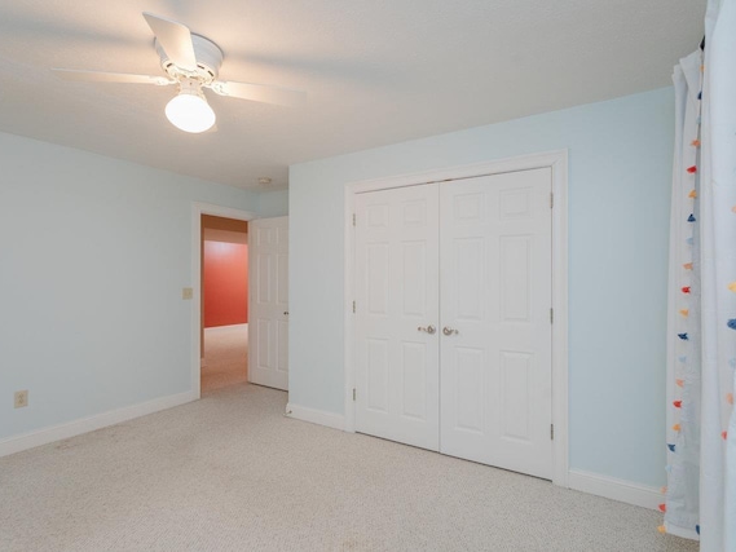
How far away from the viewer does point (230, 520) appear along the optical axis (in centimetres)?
208

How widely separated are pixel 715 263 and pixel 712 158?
29 cm

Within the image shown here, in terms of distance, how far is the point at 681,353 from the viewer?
1.76 metres

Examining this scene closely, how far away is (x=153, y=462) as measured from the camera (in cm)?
273

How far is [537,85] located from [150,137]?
2.75 meters

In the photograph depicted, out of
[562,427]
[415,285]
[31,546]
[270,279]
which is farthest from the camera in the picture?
[270,279]

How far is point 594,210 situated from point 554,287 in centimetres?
54

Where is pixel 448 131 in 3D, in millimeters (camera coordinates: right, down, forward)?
(596, -1078, 2853)

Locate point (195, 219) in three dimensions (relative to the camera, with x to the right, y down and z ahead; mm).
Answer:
(-1882, -621, 4163)

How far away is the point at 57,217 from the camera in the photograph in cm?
313

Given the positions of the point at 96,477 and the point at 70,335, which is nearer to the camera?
the point at 96,477

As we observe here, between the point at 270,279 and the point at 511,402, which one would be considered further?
the point at 270,279

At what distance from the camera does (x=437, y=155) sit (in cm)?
293

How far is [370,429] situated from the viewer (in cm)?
324

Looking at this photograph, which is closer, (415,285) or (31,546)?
(31,546)

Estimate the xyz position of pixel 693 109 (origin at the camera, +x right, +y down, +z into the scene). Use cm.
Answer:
(139, -71, 165)

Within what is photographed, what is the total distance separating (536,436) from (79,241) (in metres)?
3.92

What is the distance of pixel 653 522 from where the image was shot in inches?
81.9

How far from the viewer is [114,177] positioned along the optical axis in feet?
11.4

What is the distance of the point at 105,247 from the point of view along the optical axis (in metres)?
3.44

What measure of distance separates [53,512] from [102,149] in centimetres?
269

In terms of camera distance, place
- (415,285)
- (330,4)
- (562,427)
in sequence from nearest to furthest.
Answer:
(330,4), (562,427), (415,285)

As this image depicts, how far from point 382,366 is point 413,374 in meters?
0.28
